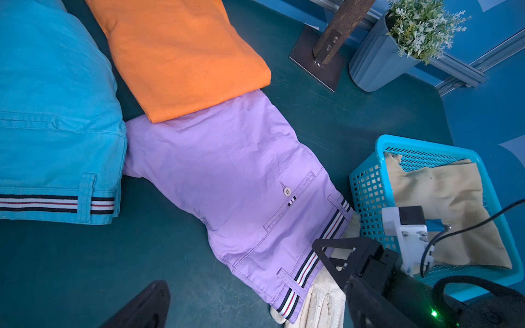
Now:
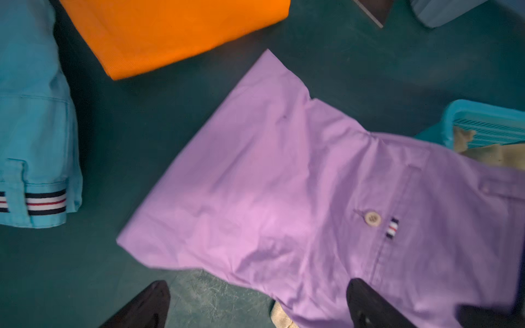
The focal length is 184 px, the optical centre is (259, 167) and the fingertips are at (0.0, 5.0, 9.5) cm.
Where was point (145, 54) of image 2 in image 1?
[175, 107]
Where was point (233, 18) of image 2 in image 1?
[234, 85]
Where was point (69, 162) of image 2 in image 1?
[121, 178]
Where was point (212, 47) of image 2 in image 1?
[219, 102]
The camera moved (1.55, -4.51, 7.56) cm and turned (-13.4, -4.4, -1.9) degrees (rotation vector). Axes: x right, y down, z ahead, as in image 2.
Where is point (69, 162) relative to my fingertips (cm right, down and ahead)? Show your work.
Match in image 1: (121, 178)
Lens distortion: small
Without the rotation = (121, 178) rotated by (13.4, 4.4, 1.9) degrees = (140, 131)
Shift in x = 140 - 69 = 71 px
Pixels from centre = 140 - 259 = -119 px
Depth = (focal length * move right - pixels from centre * move ahead) / shift = (184 * 1.55 - (-119) * 7.56) / 71 = (285.2 - (-899.64)) / 71 = 1184.84 / 71 = 16.7 cm
Right of the camera = (x - centre x) * depth / focal length = (69 - 259) * 16.7 / 184 = -17.2 cm
Down from the camera = (y - centre y) * depth / focal length = (162 - 167) * 16.7 / 184 = -0.5 cm
Offset = (right, down, depth) - fingertips = (-17.2, -0.5, 16.7) - (0.0, 5.0, 9.5) = (-17.2, -5.5, 7.2) cm
Between the fingers? no
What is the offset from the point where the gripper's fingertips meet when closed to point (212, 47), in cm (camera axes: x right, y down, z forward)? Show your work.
Match in image 1: (219, 102)
Lens distortion: small
Without the rotation = (219, 102) rotated by (13.4, 4.4, 1.9) degrees = (233, 48)
Shift in x = 233 - 212 = 21 px
Pixels from centre = 233 - 259 = -26 px
Depth = (focal length * move right - pixels from centre * move ahead) / shift = (184 * 1.55 - (-26) * 7.56) / 21 = (285.2 - (-196.56)) / 21 = 481.76 / 21 = 22.9 cm
Right of the camera ~ -6.0 cm
Down from the camera ~ -14.1 cm
Offset = (right, down, depth) - fingertips = (-6.0, -14.1, 22.9) - (0.0, 5.0, 9.5) = (-6.0, -19.1, 13.4) cm
Between the fingers? no
